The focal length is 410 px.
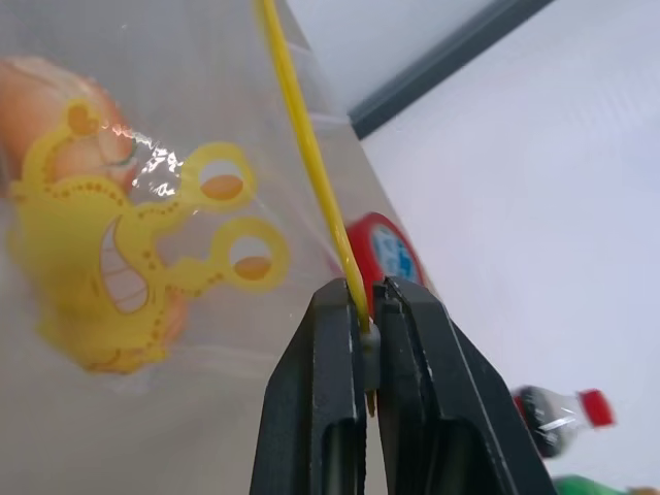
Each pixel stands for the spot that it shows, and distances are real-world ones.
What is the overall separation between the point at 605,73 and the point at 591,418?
534mm

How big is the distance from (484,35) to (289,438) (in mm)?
808

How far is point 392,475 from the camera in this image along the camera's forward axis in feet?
0.22

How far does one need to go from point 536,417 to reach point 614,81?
0.54 metres

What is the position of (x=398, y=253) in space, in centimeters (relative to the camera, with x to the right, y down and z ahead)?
(7.8, 0.5, 42.6)

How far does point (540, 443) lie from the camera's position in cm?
32.2

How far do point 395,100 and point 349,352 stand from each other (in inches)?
30.93

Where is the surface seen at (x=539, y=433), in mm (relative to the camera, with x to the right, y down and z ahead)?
(174, 149, 322)

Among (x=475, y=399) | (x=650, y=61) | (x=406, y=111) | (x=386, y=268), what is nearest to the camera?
(x=475, y=399)

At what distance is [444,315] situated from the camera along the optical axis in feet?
0.24

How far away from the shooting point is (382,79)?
81.6cm

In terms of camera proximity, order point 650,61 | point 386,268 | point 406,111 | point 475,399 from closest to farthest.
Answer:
1. point 475,399
2. point 386,268
3. point 650,61
4. point 406,111

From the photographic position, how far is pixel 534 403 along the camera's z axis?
1.096 ft

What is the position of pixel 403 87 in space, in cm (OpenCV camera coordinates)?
(15.2, -30.7, 76.8)

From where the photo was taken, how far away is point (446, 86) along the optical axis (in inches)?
29.31

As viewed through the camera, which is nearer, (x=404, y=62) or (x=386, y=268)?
(x=386, y=268)

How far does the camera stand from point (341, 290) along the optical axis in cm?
8.5

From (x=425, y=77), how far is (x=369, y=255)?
531 millimetres

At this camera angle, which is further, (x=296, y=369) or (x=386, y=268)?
(x=386, y=268)

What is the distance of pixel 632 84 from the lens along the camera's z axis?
1.921ft

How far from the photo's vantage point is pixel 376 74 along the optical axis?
0.81 m

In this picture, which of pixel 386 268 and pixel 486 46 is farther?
pixel 486 46
